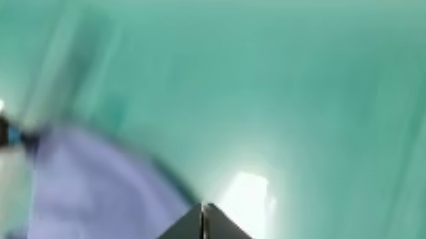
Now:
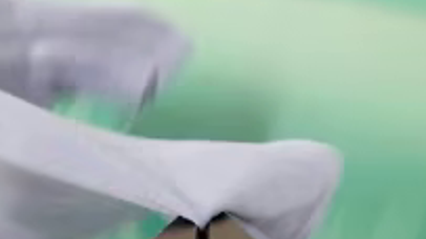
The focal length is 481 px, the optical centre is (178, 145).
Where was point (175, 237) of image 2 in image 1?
on the gripper
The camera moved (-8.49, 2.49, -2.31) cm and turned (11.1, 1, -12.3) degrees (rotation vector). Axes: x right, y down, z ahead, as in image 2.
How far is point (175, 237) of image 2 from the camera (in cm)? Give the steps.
Same point in image 1: it moves with the camera, so can't triangulate
Depth ≈ 13.5 cm
